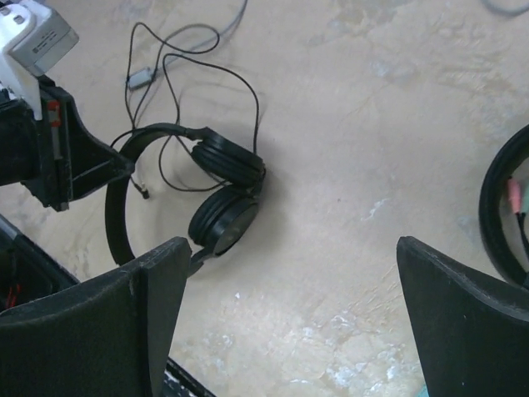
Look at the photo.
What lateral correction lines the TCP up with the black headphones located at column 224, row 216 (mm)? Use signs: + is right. -62
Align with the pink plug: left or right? right
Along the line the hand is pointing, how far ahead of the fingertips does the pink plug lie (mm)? 99
